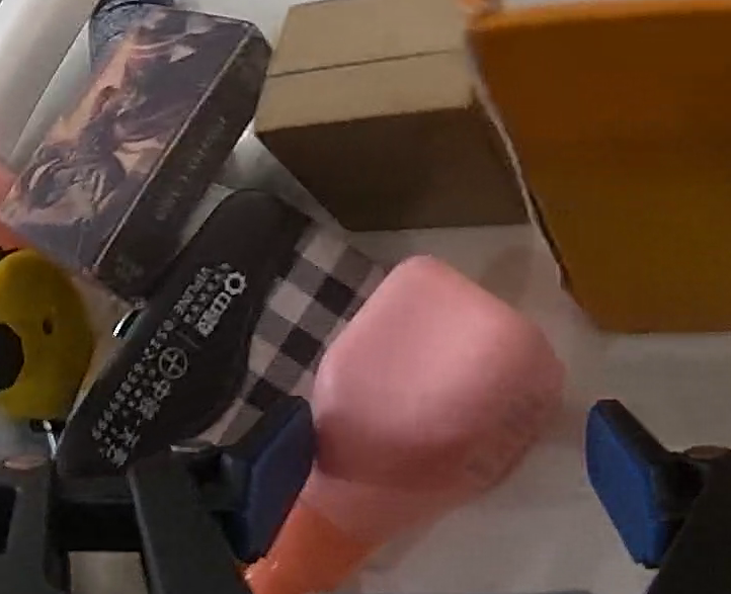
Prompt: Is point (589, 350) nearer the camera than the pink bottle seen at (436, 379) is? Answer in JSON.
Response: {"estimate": false}

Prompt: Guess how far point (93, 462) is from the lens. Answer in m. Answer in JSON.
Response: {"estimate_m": 0.194}

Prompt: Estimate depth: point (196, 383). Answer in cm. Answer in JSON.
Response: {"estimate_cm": 19.5}

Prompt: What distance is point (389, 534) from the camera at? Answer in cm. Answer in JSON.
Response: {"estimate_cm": 17.0}

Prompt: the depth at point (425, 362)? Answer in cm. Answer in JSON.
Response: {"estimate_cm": 15.9}

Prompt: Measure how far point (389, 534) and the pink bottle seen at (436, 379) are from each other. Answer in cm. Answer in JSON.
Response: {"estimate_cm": 4.1}

